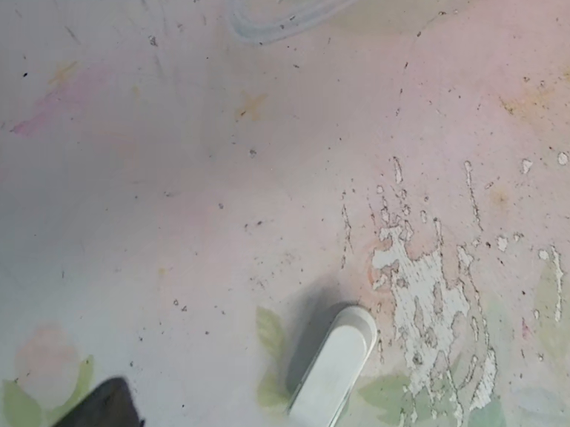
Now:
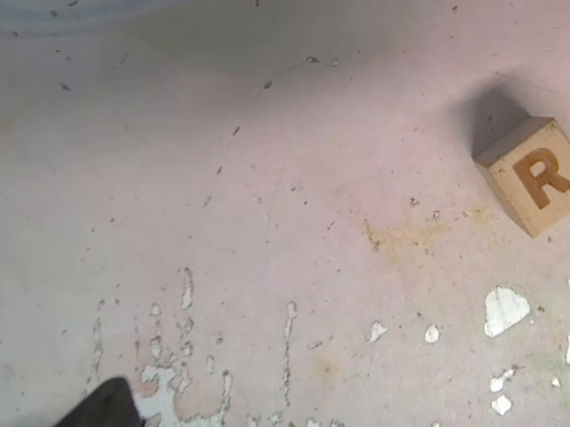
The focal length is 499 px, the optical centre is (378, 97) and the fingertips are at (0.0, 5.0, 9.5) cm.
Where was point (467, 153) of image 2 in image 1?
[550, 42]
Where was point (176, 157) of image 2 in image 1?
[372, 90]
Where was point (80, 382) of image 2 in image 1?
[339, 252]
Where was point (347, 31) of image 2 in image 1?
out of view
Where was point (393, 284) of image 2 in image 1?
[528, 133]
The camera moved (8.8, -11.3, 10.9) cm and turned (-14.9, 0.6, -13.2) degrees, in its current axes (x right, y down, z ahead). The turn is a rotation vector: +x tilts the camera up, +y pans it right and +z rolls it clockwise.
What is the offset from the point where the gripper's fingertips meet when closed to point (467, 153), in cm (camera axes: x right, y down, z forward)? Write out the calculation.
Same point in image 1: (550, 42)
Lens distortion: small
Without the rotation = (550, 42) rotated by (14.9, -0.6, 13.2) degrees = (577, -51)
Disparity in y = -51 - 153 = -204 px
Pixels from centre = -51 - 97 = -148 px
Depth = (focal length × move down - pixels from centre × move ahead) / disparity = (499 × (-11.3) - (-148) × 10.9) / (-204) = (-5638.7 - (-1613.2)) / (-204) = -4025.5 / (-204) = 19.7 cm
Right of the camera = (x - centre x) × depth / focal length = (467 - 378) × 19.7 / 499 = 3.5 cm
Down from the camera = (y - centre y) × depth / focal length = (153 - 97) × 19.7 / 499 = 2.2 cm
From the fingertips = (right, down, depth) - fingertips = (3.5, 2.2, 19.7) - (0.0, 5.0, 9.5) = (3.5, -2.8, 10.2) cm
Would the fingertips close on that exact spot? no
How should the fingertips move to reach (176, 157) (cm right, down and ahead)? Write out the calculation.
Same point in image 1: (372, 90)
Lens distortion: small
Without the rotation = (372, 90) rotated by (14.9, -0.6, 13.2) degrees = (384, -44)
Disparity in x = 384 - 176 = 208 px
Pixels from centre = 384 - 378 = 6 px
Depth = (focal length × move right - pixels from centre × move ahead) / disparity = (499 × 8.8 - 6 × 10.9) / 208 = (4391.2 - 65.4) / 208 = 4325.8 / 208 = 20.8 cm
Right of the camera ≈ -8.4 cm
Down from the camera ≈ 2.3 cm
From the fingertips = (right, down, depth) - fingertips = (-8.4, 2.3, 20.8) - (0.0, 5.0, 9.5) = (-8.4, -2.7, 11.3) cm
Would the fingertips close on that exact spot? no
